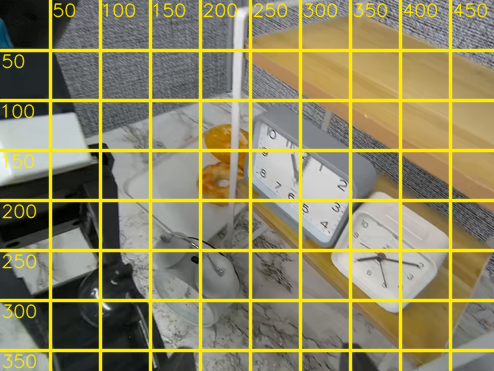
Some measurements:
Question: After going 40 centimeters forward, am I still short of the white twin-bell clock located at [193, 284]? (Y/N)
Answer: N

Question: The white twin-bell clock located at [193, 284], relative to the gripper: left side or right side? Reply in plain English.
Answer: To bring the tool in line with the white twin-bell clock located at [193, 284], nudge it left.

